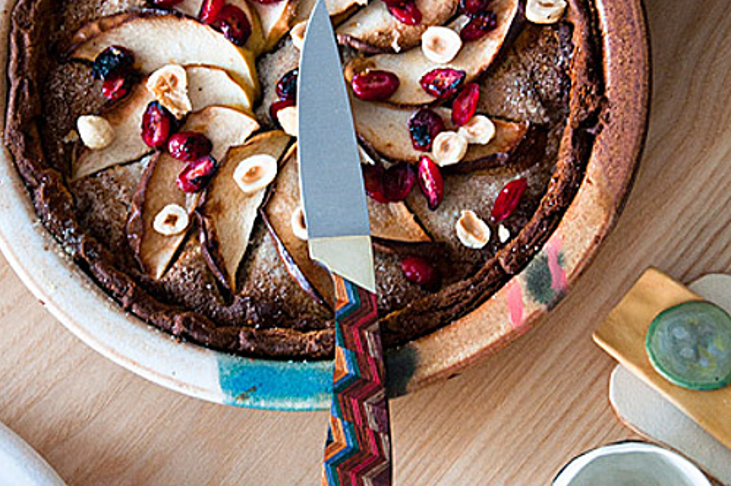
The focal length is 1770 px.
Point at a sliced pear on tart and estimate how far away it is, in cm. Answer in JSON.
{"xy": [166, 44], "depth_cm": 72.3}
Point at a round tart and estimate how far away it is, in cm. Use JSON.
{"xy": [226, 56], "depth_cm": 71.9}
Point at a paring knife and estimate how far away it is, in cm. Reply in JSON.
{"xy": [350, 284], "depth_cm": 67.1}
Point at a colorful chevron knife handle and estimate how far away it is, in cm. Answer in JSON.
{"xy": [356, 416], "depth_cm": 66.5}
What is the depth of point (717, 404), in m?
0.70
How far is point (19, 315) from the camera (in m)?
0.76
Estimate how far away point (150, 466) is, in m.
0.74
